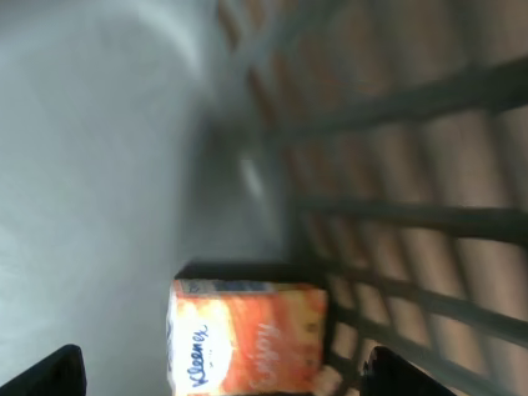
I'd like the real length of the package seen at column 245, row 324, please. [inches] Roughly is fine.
3 inches.
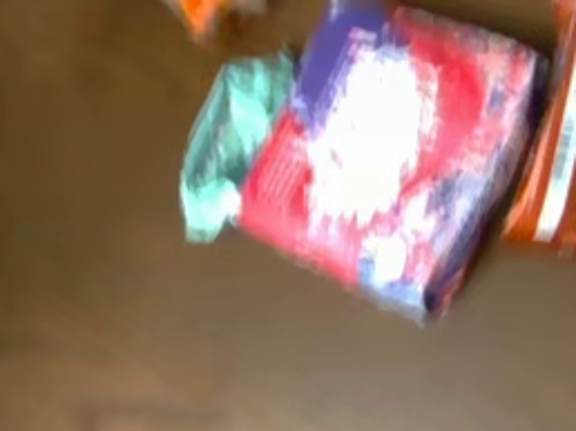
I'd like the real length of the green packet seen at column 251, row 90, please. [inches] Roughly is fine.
4 inches.
